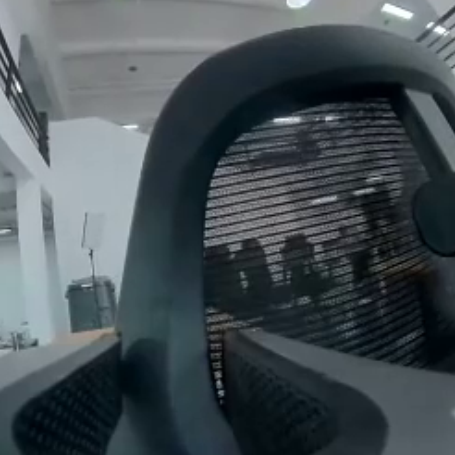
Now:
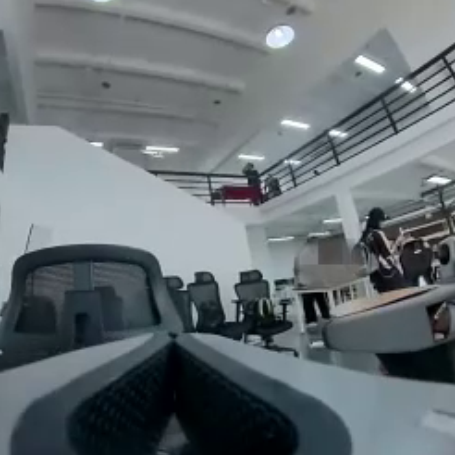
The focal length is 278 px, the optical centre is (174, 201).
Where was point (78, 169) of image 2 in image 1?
[120, 154]
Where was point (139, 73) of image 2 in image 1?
[164, 51]
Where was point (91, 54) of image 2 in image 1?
[114, 41]
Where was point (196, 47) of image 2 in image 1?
[217, 17]
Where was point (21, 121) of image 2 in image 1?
[58, 116]
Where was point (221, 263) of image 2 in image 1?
[265, 230]
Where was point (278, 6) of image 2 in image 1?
out of view
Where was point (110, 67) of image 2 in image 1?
[134, 50]
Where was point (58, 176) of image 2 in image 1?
[102, 164]
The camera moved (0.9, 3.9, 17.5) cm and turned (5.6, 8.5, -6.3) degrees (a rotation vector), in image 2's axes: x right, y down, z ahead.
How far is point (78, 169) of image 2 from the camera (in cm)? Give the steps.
Match in image 1: (120, 154)
Lens distortion: small
Without the rotation = (120, 154) rotated by (-5.6, -8.5, 6.3) degrees = (81, 172)
Parallax in x = 81 − 78 = 3 px, too small to triangulate
Depth by eye ≈ 409.7 cm
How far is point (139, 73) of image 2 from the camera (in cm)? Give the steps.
Match in image 1: (164, 51)
Lens distortion: too large to triangulate
Depth by eye ≈ 657.6 cm
